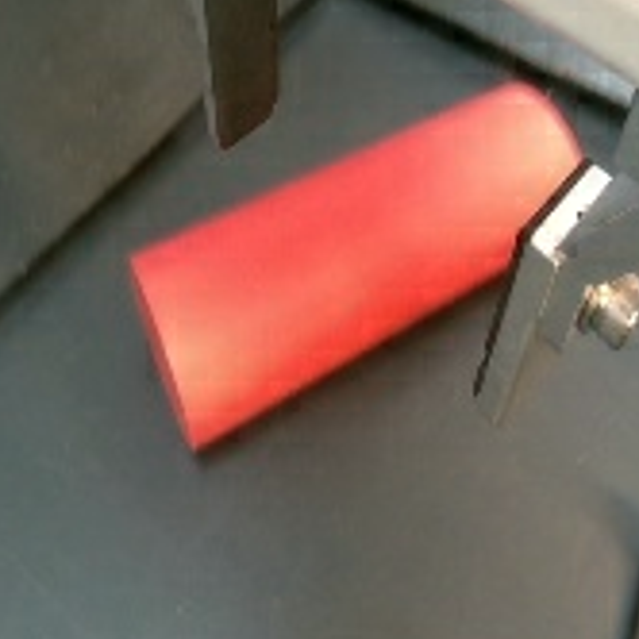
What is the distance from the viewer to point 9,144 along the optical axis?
0.21 m

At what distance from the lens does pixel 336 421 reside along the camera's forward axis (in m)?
0.19

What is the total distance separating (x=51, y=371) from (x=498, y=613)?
15.0 cm

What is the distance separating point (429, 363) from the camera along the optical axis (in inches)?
8.11

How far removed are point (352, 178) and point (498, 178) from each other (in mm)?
49

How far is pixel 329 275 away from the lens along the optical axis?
0.584 feet

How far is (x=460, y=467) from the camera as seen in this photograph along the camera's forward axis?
0.613 feet

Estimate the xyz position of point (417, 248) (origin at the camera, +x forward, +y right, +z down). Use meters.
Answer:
(0.188, 0.030, -0.016)

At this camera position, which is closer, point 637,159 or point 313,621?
point 637,159

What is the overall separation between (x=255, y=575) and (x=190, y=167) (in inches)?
5.26

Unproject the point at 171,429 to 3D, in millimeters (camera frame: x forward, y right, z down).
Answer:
(189, -47, 26)

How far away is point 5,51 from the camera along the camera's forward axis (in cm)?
20.7

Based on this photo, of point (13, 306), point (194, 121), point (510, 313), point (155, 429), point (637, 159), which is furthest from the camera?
point (194, 121)

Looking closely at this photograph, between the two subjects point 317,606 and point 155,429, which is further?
point 155,429

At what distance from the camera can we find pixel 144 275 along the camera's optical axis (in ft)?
0.57

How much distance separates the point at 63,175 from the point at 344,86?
12.8 cm

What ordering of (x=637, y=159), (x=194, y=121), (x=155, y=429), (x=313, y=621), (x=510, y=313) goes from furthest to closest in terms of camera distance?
(x=194, y=121), (x=155, y=429), (x=313, y=621), (x=510, y=313), (x=637, y=159)

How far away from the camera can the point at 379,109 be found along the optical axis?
0.894ft

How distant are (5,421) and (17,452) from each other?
1.0cm

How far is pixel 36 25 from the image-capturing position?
0.704 ft

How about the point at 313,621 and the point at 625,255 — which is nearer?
the point at 625,255

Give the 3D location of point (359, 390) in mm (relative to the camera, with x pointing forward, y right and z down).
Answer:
(199, 13, 18)

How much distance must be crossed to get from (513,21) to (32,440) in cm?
24.5
